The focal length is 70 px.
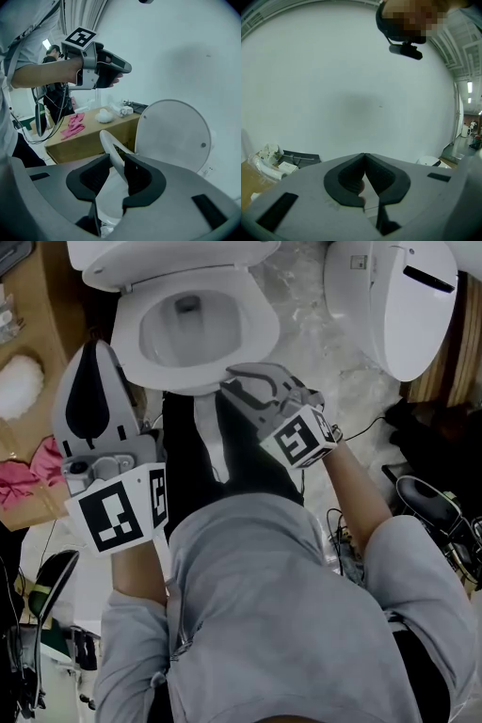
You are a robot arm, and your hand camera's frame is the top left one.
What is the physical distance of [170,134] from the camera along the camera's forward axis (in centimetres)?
26.6

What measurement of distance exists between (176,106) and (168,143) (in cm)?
16.2

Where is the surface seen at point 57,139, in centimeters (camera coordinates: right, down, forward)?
(-36.7, 11.6, 32.0)

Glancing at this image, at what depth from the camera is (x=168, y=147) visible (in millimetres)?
281

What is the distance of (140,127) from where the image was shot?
1.304ft

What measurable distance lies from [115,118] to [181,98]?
454mm

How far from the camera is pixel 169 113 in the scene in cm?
25.1

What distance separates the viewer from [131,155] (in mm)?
97

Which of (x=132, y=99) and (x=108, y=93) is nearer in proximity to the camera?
(x=132, y=99)

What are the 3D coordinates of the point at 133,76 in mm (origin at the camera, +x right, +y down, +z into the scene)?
(132, -431, 631)

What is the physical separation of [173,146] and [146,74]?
1.758 ft

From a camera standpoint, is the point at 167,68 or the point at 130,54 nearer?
the point at 167,68

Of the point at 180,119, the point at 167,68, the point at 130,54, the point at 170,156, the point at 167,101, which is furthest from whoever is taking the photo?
the point at 130,54

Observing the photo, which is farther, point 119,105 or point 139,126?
point 119,105

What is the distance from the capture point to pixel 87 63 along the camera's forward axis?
0.386ft

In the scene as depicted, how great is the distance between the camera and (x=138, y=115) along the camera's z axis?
1.835ft

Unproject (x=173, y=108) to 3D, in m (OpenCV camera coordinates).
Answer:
(0.195, -0.045, 0.227)

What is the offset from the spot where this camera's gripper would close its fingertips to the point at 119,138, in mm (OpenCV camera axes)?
(10, 73, 390)

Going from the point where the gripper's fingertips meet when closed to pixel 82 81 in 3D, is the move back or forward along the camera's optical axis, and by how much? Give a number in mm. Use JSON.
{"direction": "forward", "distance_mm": 29}

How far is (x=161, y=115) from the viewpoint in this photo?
283 mm

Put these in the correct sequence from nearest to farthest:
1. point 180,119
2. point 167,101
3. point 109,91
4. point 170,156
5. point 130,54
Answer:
point 180,119, point 167,101, point 170,156, point 130,54, point 109,91

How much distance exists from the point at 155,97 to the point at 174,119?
323 millimetres

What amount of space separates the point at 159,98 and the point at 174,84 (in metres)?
0.151

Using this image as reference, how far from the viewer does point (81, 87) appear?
0.138 meters

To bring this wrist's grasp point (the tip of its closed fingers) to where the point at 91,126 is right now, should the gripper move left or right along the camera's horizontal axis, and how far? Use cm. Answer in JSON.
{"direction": "left", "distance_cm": 18.7}

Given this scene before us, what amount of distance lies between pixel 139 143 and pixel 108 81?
0.386 meters

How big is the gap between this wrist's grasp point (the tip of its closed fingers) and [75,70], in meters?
0.195
